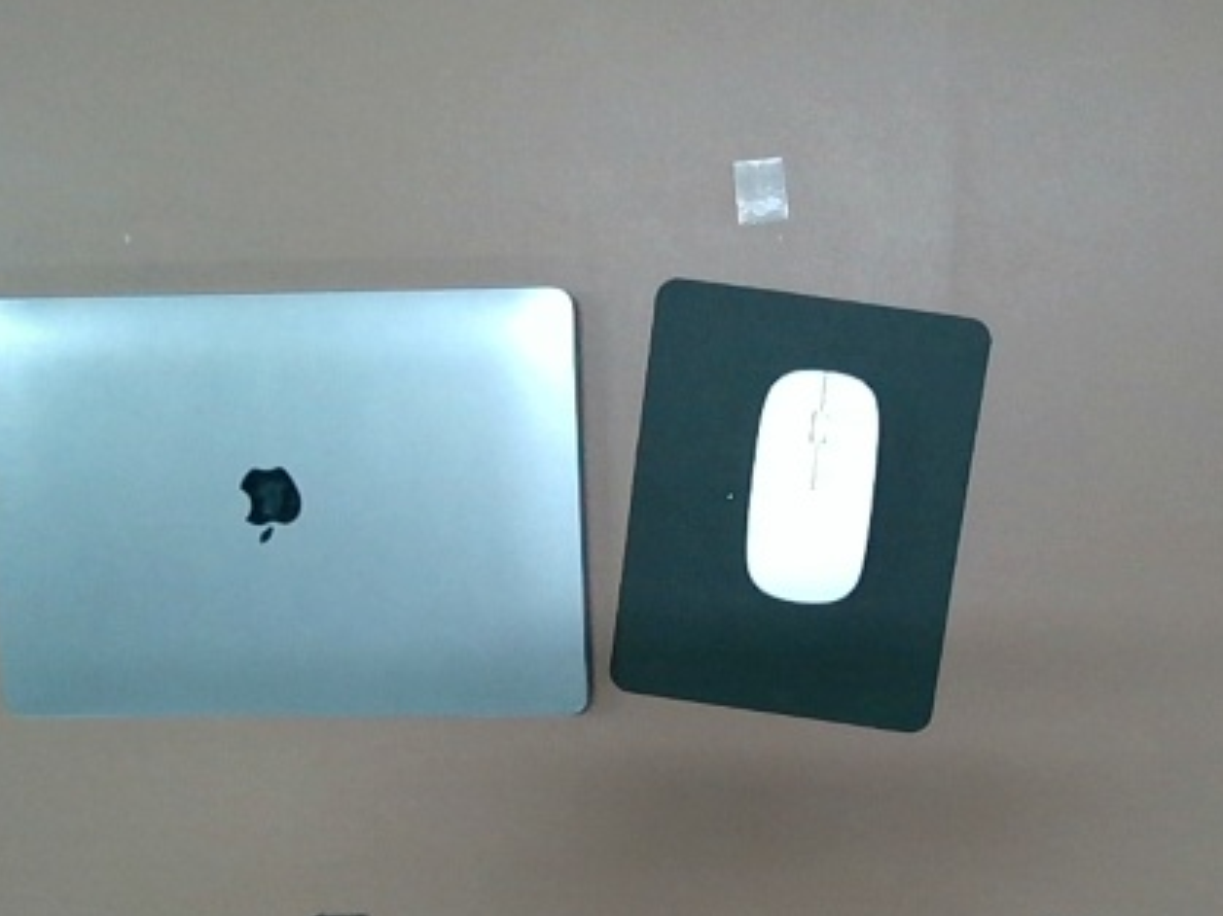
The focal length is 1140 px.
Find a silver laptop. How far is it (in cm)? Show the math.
Location: (267, 500)
Endpoints: (273, 296), (281, 713)
Size in the image = √((281 - 273)² + (713 - 296)²) = 417 px
Real size ≈ 20.8 cm
Depth = focal length × real size / size in the image = 1140 × 20.8 / 417 = 56.9 cm
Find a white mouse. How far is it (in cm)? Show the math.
Location: (818, 421)
Endpoints: (798, 603), (827, 371)
Size in the image = √((827 - 798)² + (603 - 371)²) = 234 px
Real size ≈ 11.4 cm
Depth = focal length × real size / size in the image = 1140 × 11.4 / 234 = 55.5 cm
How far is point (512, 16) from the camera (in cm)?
53.3
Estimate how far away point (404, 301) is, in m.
0.541
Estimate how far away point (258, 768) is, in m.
0.582
